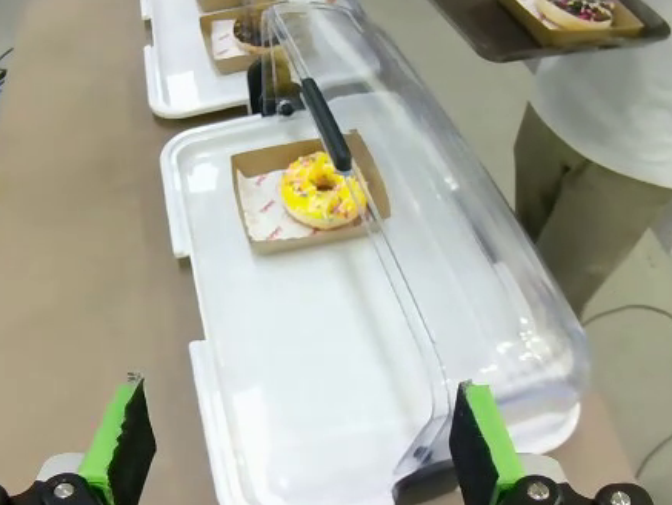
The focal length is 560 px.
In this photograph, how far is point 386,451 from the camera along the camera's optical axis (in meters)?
0.43

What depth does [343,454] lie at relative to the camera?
0.43 metres

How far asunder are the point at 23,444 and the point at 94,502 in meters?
0.44

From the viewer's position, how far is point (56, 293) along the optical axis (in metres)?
0.53

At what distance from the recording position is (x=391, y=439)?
43.9cm

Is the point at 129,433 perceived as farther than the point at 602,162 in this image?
No

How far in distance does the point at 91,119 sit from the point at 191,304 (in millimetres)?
343

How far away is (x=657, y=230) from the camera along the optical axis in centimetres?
172.3

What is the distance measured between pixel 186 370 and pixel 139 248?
0.15m

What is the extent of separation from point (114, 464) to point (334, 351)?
0.39 m

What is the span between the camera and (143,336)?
500 mm

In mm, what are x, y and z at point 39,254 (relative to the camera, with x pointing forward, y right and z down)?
(555, -326, 3)

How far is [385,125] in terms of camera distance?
0.42 metres

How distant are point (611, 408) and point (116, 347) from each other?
4.409 ft

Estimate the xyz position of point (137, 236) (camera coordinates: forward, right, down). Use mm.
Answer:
(570, -211, -17)

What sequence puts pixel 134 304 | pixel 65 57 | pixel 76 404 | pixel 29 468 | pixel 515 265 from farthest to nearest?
pixel 65 57 > pixel 134 304 > pixel 76 404 > pixel 29 468 > pixel 515 265

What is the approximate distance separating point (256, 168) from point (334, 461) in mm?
328

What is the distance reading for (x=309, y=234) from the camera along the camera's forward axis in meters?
0.55

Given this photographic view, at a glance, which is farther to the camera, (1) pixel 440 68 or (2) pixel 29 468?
(1) pixel 440 68

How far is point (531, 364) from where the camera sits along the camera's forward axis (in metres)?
0.34

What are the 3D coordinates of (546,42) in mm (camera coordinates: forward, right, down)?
(470, 199, -192)

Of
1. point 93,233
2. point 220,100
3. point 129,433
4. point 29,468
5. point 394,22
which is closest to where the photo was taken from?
point 129,433

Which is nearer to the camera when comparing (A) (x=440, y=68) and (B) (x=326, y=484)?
(B) (x=326, y=484)
